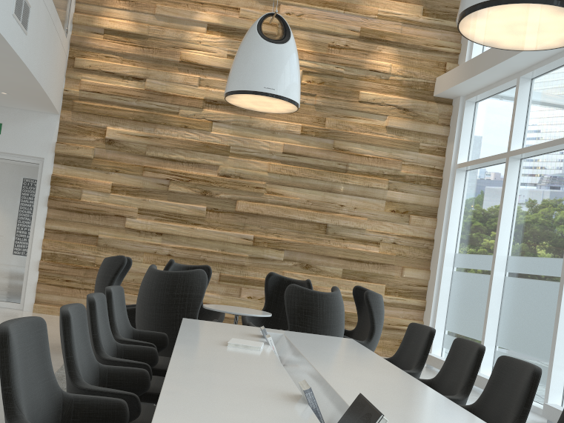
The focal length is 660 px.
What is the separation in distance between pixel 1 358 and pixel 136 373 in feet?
4.41

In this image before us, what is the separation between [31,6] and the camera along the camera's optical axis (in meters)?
7.33

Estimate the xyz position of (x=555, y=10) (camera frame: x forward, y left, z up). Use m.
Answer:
(4.10, -1.66, 1.22)

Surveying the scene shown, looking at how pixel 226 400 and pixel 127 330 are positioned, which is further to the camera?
pixel 127 330

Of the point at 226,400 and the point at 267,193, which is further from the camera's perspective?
the point at 267,193

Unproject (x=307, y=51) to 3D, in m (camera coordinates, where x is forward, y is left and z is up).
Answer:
(10.65, -0.41, 2.54)

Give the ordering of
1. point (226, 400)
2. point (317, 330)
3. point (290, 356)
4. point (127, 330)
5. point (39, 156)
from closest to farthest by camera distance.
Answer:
point (226, 400) → point (290, 356) → point (127, 330) → point (317, 330) → point (39, 156)

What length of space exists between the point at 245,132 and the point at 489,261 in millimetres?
4202

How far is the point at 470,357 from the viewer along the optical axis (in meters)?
4.39

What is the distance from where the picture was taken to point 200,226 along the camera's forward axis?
409 inches

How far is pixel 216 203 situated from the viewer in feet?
34.2

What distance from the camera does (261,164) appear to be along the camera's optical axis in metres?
10.5

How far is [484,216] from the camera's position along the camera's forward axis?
9.66m

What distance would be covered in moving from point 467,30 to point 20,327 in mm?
3494

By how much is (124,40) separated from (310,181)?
3.65 meters

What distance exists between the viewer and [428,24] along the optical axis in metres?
10.8

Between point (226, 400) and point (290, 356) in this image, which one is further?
point (290, 356)

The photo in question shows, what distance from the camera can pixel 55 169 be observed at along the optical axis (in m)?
10.3

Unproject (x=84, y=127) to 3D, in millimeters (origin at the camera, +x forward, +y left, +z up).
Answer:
(10341, 3073, 1311)

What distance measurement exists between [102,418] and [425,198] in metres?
8.48

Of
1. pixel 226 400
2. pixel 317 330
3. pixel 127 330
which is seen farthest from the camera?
pixel 317 330

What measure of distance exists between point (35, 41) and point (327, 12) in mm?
4796

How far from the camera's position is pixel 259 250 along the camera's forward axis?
411 inches
